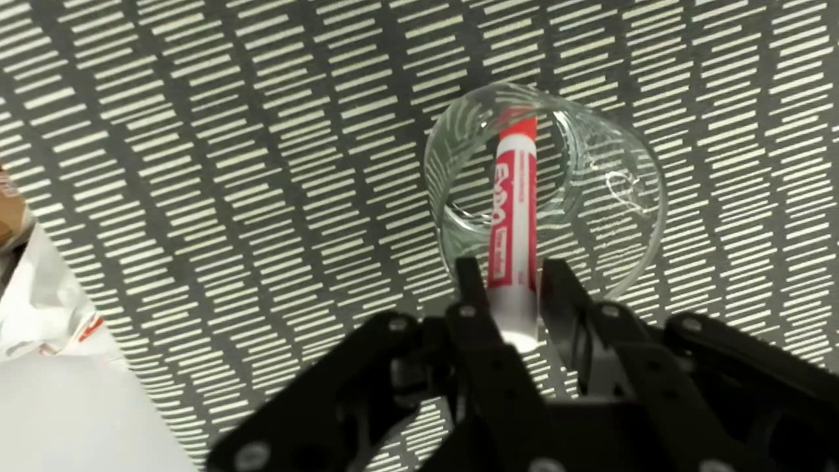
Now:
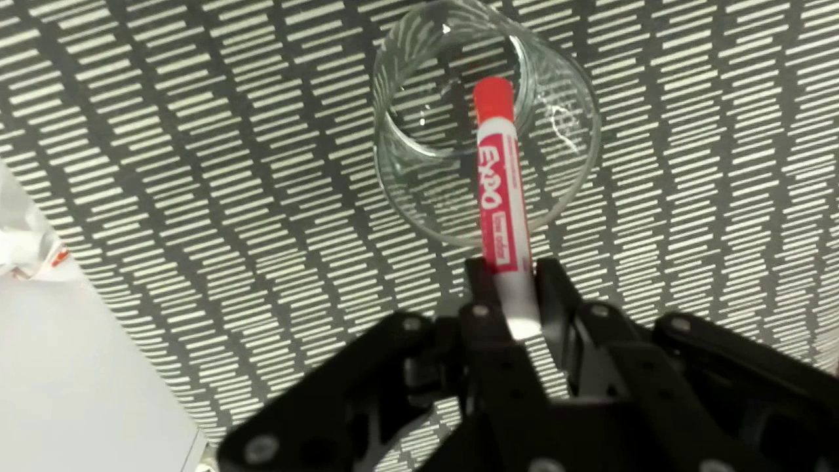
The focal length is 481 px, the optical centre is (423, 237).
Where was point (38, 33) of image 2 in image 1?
[107, 134]
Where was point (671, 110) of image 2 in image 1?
[720, 188]
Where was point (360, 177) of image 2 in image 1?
[409, 261]
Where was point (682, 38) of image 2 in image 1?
[727, 119]
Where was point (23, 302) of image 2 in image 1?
[48, 378]
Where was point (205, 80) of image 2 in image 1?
[262, 172]
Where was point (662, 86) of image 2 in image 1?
[710, 165]
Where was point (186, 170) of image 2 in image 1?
[238, 259]
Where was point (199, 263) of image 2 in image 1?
[245, 350]
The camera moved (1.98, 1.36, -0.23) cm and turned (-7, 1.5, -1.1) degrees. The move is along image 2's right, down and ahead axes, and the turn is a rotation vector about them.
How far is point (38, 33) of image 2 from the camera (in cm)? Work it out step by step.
Match in image 1: (107, 134)
Lens distortion: small
With the camera's turn undone = (107, 134) rotated by (7, -1.5, 1.1) degrees = (80, 61)
Disparity in x = 80 - 38 = 42 px
Pixels from centre = 80 - 423 = -343 px
Depth = (focal length * move right - pixels from centre * move ahead) / disparity = (481 * 1.98 - (-343) * (-0.23)) / 42 = (952.38 - 78.89) / 42 = 873.49 / 42 = 20.8 cm
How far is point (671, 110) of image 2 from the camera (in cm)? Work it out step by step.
Match in image 1: (720, 188)
Lens distortion: small
With the camera's turn undone = (720, 188) rotated by (7, -1.5, 1.1) degrees = (710, 135)
Disparity in x = 710 - 671 = 39 px
Pixels from centre = 710 - 423 = 287 px
Depth = (focal length * move right - pixels from centre * move ahead) / disparity = (481 * 1.98 - 287 * (-0.23)) / 39 = (952.38 - (-66.01)) / 39 = 1018.39 / 39 = 26.1 cm
